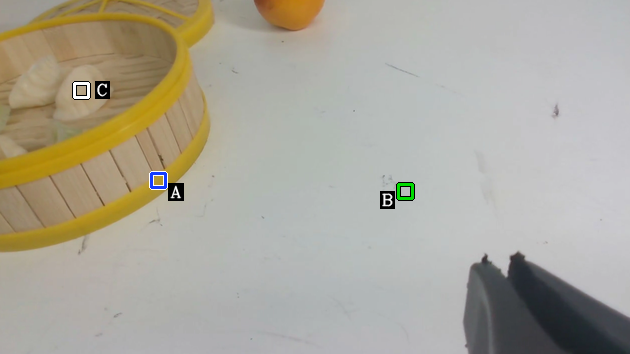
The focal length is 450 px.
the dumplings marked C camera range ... 36.1 cm
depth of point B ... 30.7 cm
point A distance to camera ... 32.3 cm
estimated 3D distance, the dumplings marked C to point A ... 10.7 cm
